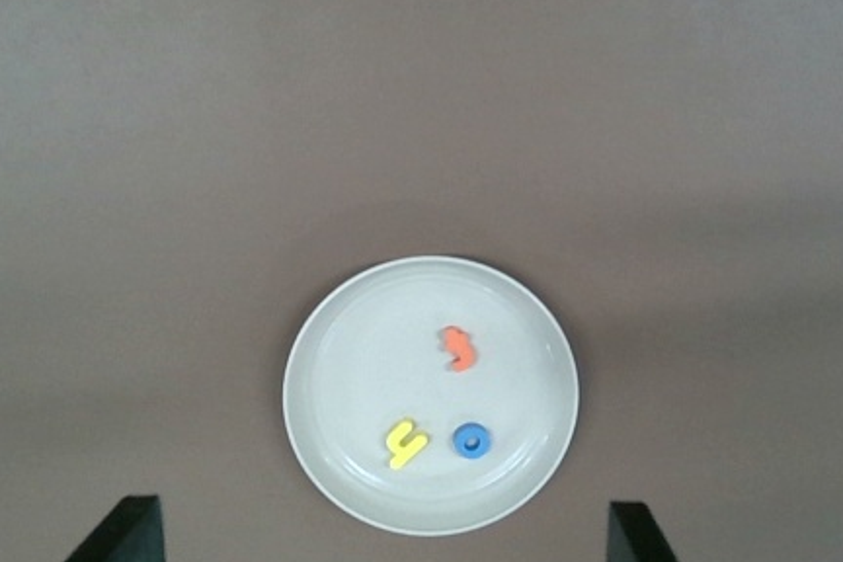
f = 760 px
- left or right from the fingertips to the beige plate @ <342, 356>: left
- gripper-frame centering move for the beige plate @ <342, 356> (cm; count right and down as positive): [-5.4, 5.9]
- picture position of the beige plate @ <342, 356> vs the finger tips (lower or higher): higher
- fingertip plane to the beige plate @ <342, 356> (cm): 35.2
